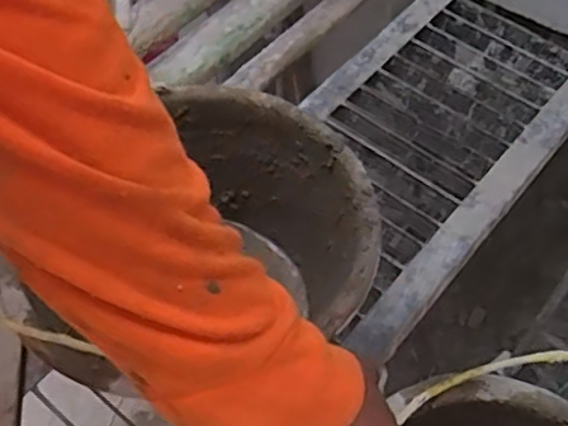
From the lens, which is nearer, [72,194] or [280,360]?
[72,194]

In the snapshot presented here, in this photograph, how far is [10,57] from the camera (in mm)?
237

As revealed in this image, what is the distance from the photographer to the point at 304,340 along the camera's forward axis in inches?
12.92

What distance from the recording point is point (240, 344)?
12.13 inches

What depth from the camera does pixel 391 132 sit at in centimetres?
85.9

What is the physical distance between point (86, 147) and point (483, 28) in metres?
0.795

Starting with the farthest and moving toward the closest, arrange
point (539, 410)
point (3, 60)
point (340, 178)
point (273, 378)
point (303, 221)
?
point (303, 221) > point (340, 178) > point (539, 410) > point (273, 378) > point (3, 60)

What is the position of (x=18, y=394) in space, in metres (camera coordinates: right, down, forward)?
(-0.242, 0.166, 0.662)

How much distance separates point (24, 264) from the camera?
11.29 inches

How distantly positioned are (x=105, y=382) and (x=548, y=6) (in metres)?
0.738

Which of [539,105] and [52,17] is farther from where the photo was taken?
[539,105]

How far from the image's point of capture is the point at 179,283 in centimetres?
29.4

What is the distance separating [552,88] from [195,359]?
2.362 feet

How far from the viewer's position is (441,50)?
0.919 meters

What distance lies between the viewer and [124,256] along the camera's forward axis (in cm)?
28.2

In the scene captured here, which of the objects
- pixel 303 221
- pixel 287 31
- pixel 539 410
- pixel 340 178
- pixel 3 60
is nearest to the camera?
pixel 3 60

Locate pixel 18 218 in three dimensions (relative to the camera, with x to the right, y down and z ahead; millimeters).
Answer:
(-99, 2, 271)

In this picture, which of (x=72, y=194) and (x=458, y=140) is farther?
(x=458, y=140)

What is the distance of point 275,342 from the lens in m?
0.318

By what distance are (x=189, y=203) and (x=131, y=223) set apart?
0.025 meters

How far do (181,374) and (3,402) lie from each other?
41.2 centimetres

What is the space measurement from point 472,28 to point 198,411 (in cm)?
76.3

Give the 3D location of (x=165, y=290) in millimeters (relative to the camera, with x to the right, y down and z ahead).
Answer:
(-48, 32, 294)
